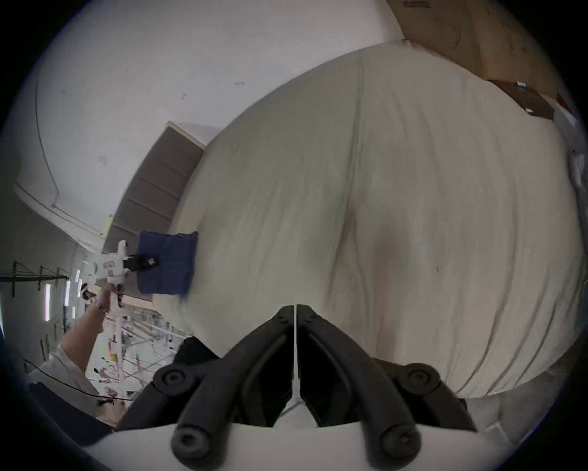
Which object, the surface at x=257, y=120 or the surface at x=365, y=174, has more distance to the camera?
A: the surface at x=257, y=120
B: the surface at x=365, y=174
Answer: A
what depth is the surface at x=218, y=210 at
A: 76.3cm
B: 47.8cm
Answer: B
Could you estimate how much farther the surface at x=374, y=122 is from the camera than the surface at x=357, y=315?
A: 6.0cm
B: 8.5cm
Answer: B
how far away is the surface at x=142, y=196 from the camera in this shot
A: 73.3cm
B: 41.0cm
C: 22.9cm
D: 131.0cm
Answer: A
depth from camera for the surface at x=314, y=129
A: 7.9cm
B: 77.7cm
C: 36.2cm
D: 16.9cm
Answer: C
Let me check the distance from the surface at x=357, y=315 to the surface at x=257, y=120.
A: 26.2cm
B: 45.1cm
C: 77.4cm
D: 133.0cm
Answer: C
